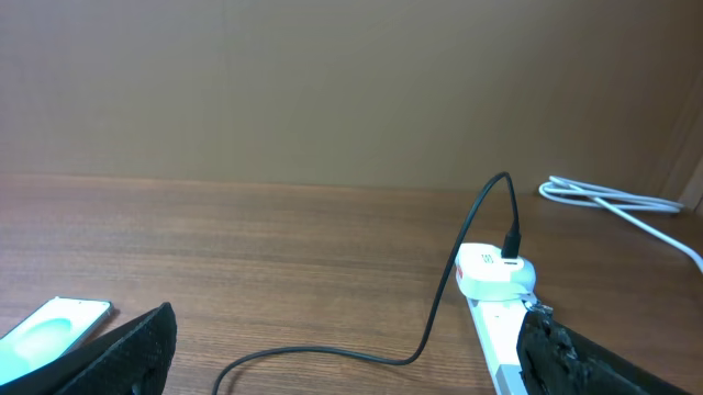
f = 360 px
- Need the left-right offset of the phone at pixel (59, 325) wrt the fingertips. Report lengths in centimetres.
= 26.5 left
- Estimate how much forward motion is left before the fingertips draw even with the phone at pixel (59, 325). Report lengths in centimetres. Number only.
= 17.1
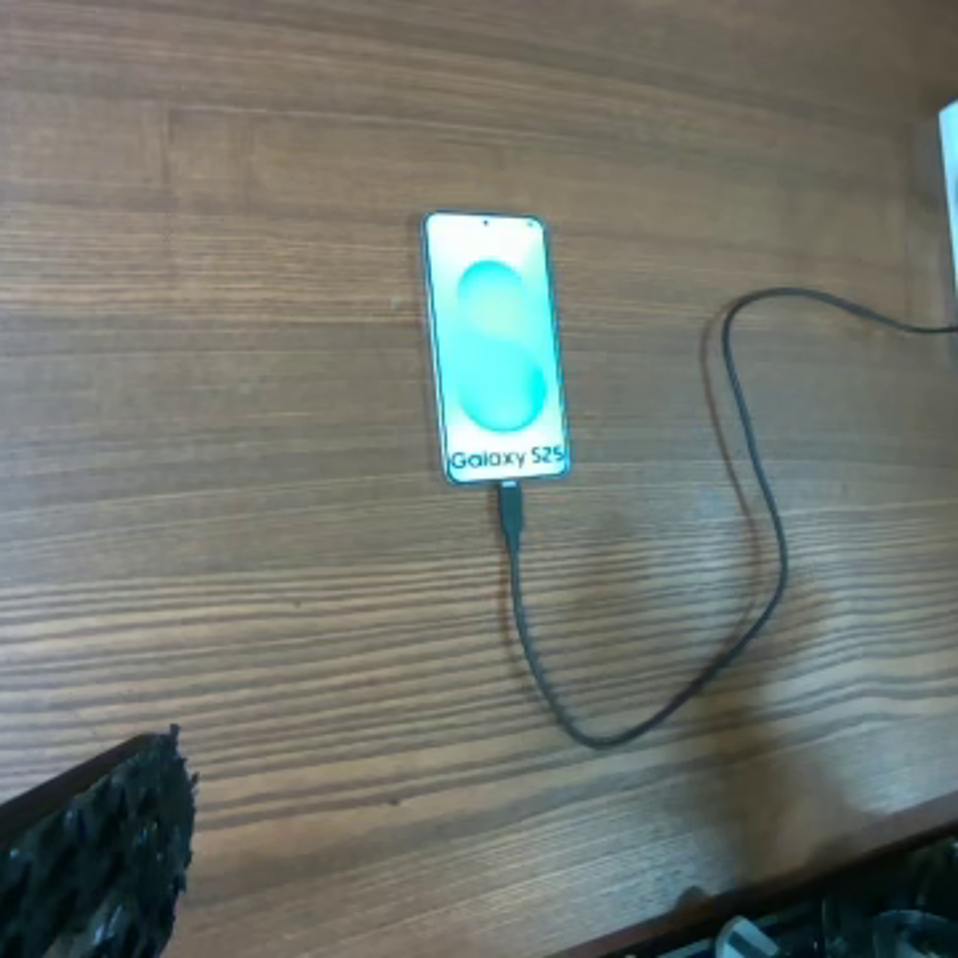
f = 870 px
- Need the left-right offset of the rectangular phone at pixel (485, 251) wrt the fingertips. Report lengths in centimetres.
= 6.7 left
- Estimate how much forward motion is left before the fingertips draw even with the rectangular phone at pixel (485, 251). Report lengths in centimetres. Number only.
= 40.4
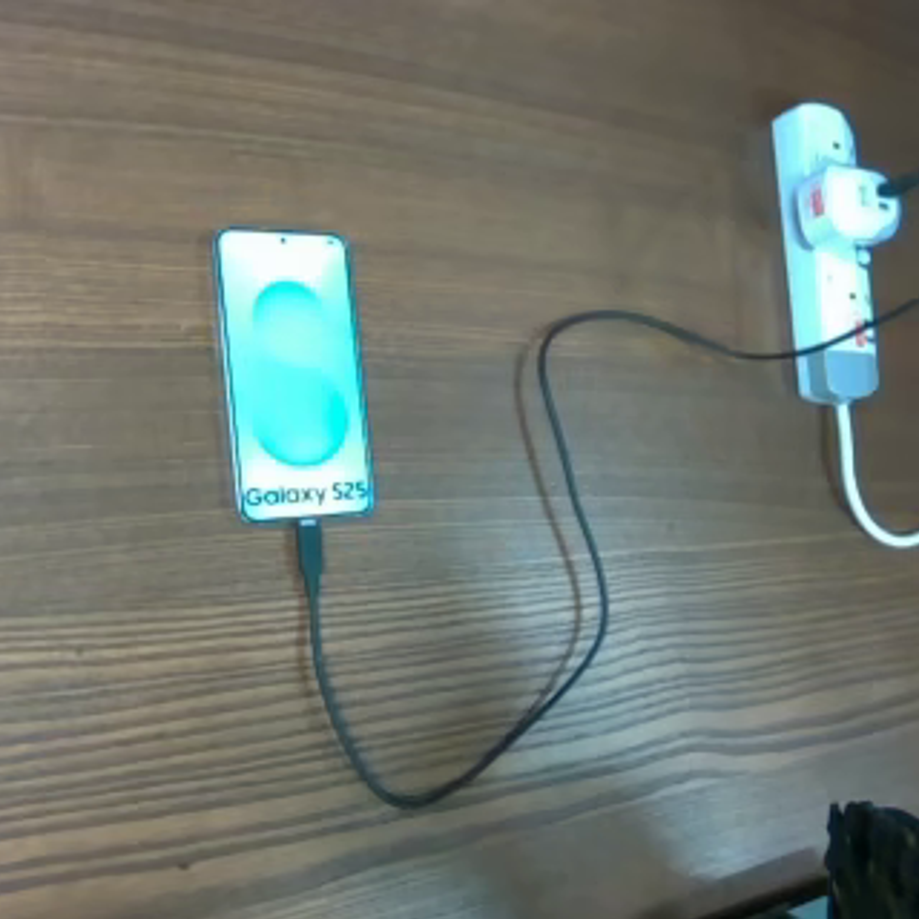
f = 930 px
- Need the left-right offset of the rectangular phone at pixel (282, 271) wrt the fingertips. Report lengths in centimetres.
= 6.7 left
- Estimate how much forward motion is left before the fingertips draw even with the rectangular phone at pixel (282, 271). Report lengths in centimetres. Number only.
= 40.4
